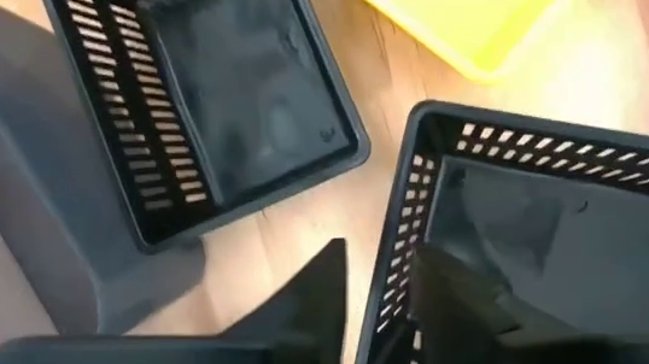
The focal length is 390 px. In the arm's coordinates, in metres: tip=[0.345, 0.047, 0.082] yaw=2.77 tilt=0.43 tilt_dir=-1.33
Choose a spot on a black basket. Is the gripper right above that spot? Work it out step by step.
Black basket: at (542, 266)
Spot straight below the gripper: (399, 235)
Error right in the picture ≈ 0.062 m
Error up in the picture ≈ -0.022 m
Picture right, in the arm's axes = (cos(yaw), sin(yaw)) = (cos(2.77), sin(2.77)) = (-0.932, 0.363)
Picture up, in the arm's axes = (-sin(yaw), cos(yaw)) = (-0.363, -0.932)
Move = error right · picture right + error up · picture up = 0.062 · (-0.932, 0.363) + (-0.022) · (-0.363, -0.932) = (-0.050, 0.043) m
Target = tip + move = (0.345, 0.047) + (-0.050, 0.043) = (0.295, 0.090) m
Length of the move = √((-0.050)² + 0.043²) = 0.066 m
Lined up (within 0.02 m)? 0.066 ≥ 0.02, so no
